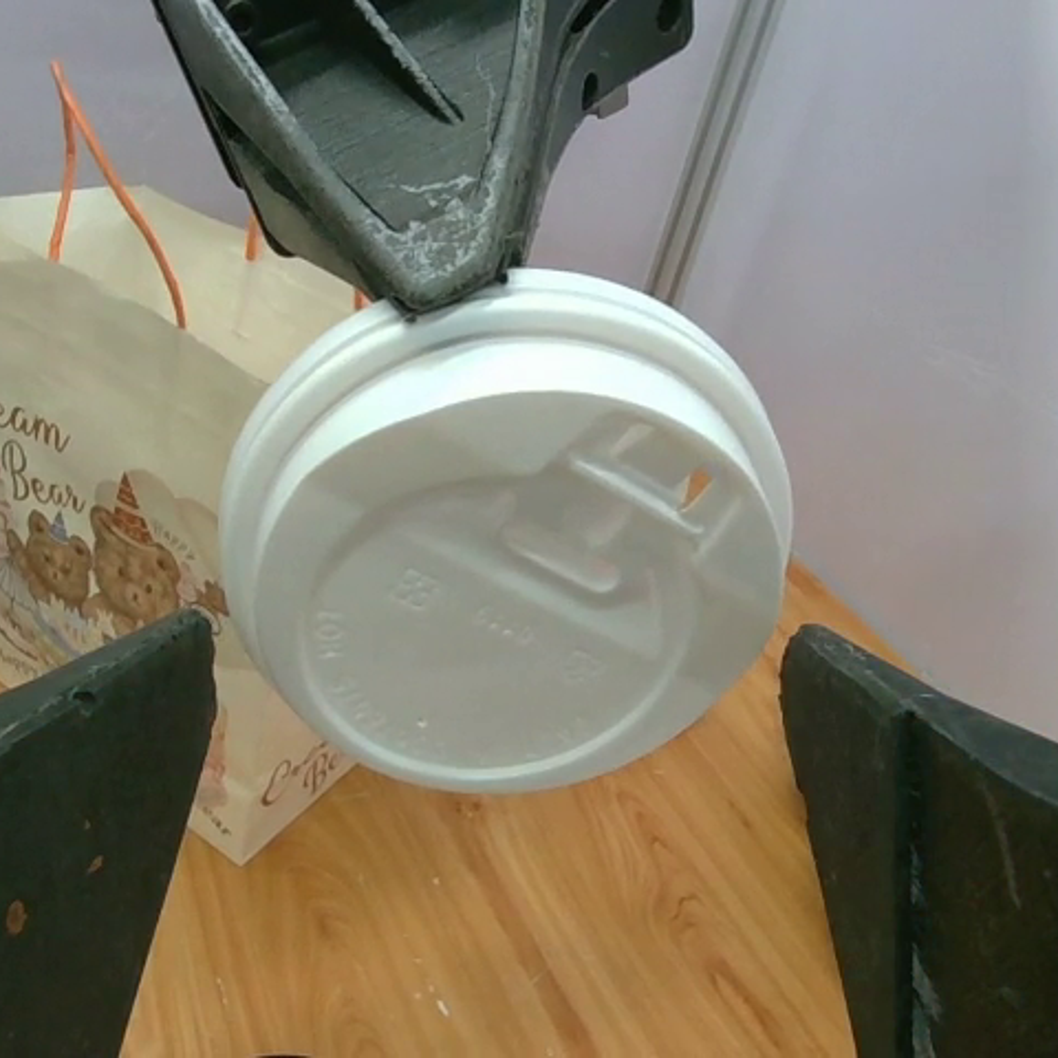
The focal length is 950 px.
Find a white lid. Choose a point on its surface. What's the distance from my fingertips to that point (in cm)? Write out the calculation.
Where the fingertips would meet: pixel (497, 638), depth ≈ 14.9 cm
White lid: pixel (501, 616), depth ≈ 13.4 cm
Ahead = object depth - fingertip depth = 13.4 - 14.9 = -1.5 cm
Right of the fingertips ≈ 0.1 cm
Down from the fingertips ≈ -0.5 cm
Straight-line distance = √(ahead² + right² + down²) = √((-1.5)² + 0.1² + (-0.5)²) = 1.6 cm
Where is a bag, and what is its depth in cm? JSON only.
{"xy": [113, 373], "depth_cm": 39.0}
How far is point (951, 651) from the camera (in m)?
0.763
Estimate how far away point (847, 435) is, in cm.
84.0
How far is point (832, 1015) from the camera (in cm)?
49.6
